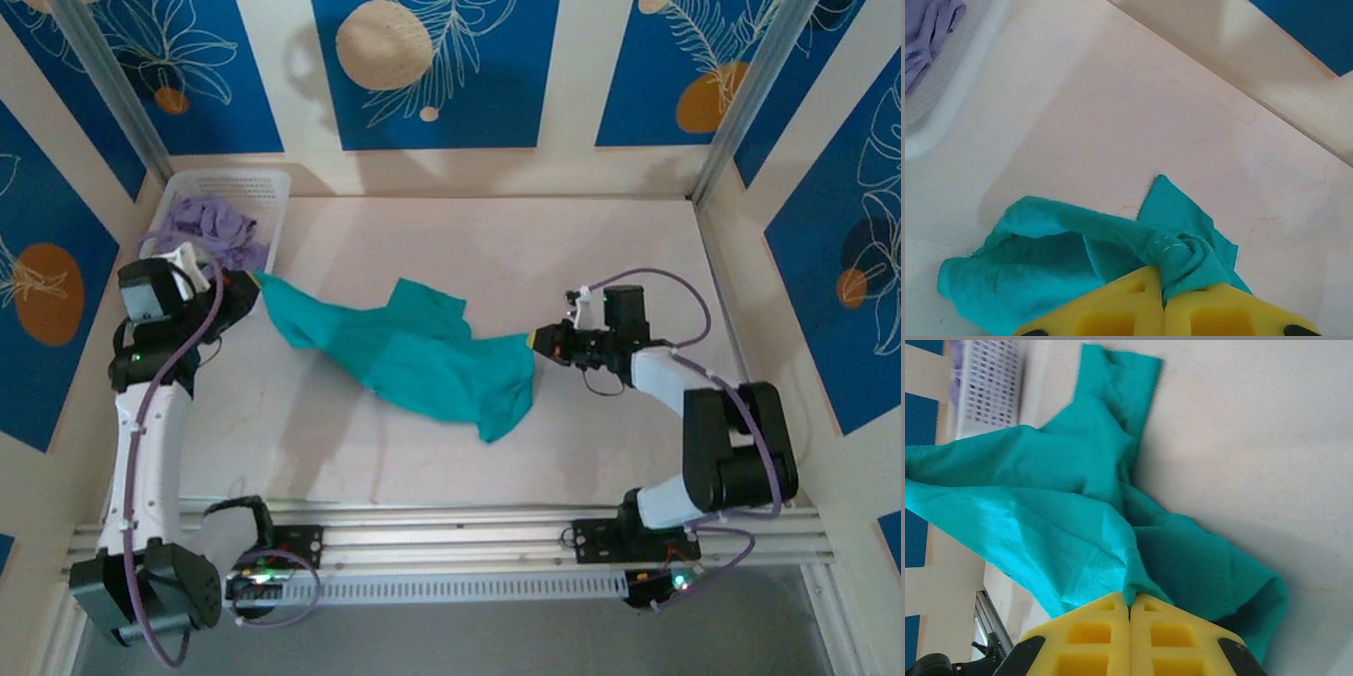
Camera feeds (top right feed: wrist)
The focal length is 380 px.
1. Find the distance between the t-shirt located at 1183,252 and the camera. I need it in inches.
From the lens, the t-shirt located at 1183,252 is about 3.3 in away.
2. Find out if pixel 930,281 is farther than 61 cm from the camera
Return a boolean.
false
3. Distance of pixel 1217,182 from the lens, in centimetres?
Pixel 1217,182 has a depth from the camera of 53.7 cm.
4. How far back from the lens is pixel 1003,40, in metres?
Along the camera's viewing axis, pixel 1003,40 is 0.411 m out.
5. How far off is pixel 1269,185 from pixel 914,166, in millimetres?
From pixel 914,166 to pixel 1269,185 it is 498 mm.
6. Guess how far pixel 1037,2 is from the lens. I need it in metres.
From the viewpoint of this photo, pixel 1037,2 is 0.457 m away.
